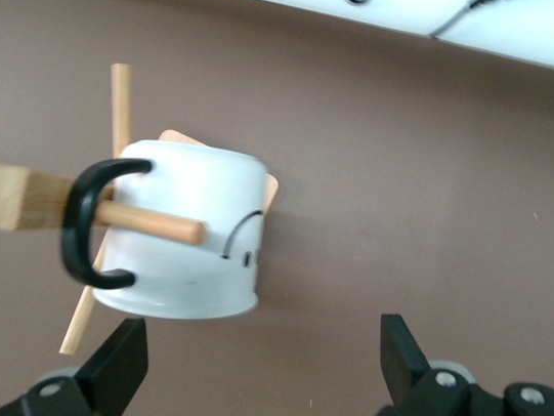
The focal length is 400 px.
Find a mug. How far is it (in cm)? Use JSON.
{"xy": [155, 277], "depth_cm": 20.0}
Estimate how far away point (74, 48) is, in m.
0.522
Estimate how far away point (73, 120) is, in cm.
50.9
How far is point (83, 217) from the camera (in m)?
0.177
